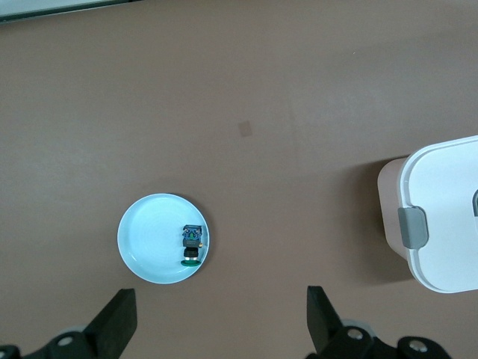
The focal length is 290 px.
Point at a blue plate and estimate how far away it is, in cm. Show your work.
Location: (150, 231)
Edges: (163, 194), (163, 283)
Size in the image = 283 - 194 = 89 px
Physical size ~ 18.2 cm
Distance from the camera = focal length * physical size / size in the image = 290 * 18.2 / 89 = 59.3 cm
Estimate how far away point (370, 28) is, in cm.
57.3
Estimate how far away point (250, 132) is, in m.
0.585
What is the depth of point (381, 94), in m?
0.580
